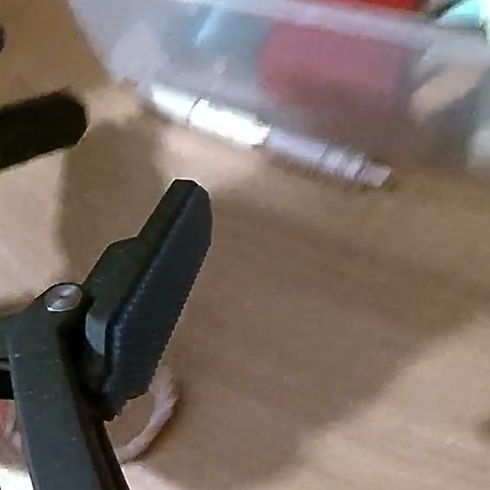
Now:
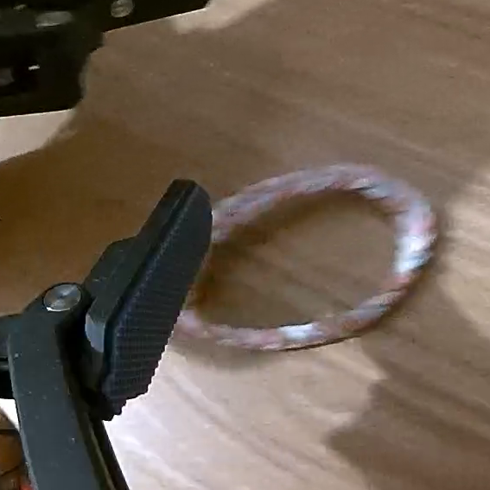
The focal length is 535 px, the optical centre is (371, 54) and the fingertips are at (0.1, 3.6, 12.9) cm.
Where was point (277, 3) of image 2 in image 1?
[93, 193]
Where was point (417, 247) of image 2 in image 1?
[166, 409]
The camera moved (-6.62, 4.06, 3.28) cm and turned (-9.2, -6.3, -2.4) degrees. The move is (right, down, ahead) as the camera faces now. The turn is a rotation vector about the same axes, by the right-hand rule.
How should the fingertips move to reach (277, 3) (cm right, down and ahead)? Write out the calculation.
In image 1: (93, 193)
Lens distortion: too large to triangulate
Depth by eye ≈ 19.5 cm
Right of the camera = (x − centre x) × depth ÷ focal length = (277 − 371) × 19.5 ÷ 535 = -3.4 cm
Down from the camera = (y − centre y) × depth ÷ focal length = (3 − 54) × 19.5 ÷ 535 = -1.9 cm
From the fingertips = (right, down, depth) − fingertips = (-3.4, -1.9, 19.5) − (0.1, 3.6, 12.9) = (-3.5, -5.5, 6.6) cm
Would the fingertips close on that exact spot? no
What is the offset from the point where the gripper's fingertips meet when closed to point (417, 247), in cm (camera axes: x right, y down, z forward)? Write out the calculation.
In image 1: (166, 409)
Lens distortion: too large to triangulate
Depth by eye ≈ 12.7 cm
Right of the camera ≈ 1.1 cm
Down from the camera ≈ 4.8 cm
From the fingertips = (right, down, depth) − fingertips = (1.1, 4.8, 12.7) − (0.1, 3.6, 12.9) = (1.0, 1.2, -0.2) cm
Would the fingertips close on that exact spot? maybe
